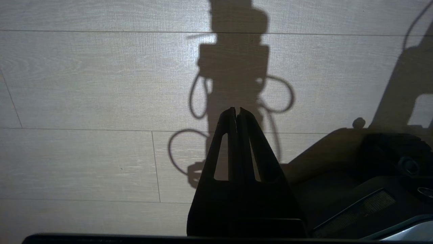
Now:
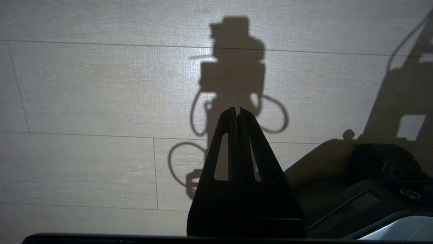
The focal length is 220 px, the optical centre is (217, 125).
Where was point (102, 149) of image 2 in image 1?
[99, 144]
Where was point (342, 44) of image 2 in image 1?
[355, 24]
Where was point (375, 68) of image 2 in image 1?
[391, 50]
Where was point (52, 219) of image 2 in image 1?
[55, 213]
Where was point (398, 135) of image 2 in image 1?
[411, 121]
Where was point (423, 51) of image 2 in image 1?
out of view
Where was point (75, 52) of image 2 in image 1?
[62, 41]
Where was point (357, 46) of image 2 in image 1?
[372, 26]
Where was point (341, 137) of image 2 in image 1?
[351, 126]
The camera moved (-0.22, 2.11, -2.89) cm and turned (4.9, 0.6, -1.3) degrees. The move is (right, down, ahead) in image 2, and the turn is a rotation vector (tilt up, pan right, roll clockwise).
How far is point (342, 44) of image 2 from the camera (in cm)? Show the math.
Same point in image 1: (355, 24)
Lens distortion: small
Without the rotation = (355, 24) rotated by (-4.9, -0.6, 1.3) degrees = (349, 49)
Parallax in x = 349 - 342 = 7 px, too small to triangulate
Depth ≈ 43.4 cm
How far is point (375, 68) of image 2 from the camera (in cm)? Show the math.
Same point in image 1: (391, 50)
Lens distortion: small
Without the rotation = (391, 50) rotated by (-4.9, -0.6, 1.3) degrees = (385, 75)
Parallax in x = 385 - 375 = 10 px
Pixels from centre = 385 - 217 = 168 px
Depth = (focal length × move right - pixels from centre × move ahead) / parallax = (220 × (-0.22) - 168 × (-2.89)) / 10 = (-48.4 - (-485.52)) / 10 = 437.12 / 10 = 43.7 cm
